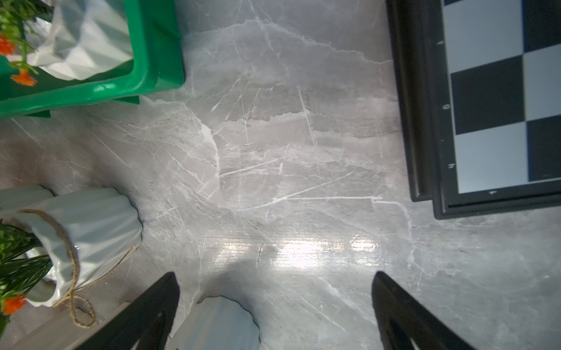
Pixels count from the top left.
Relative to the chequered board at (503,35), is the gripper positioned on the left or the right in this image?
left

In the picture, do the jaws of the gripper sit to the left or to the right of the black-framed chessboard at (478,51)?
left

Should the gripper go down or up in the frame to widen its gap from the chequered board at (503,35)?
down

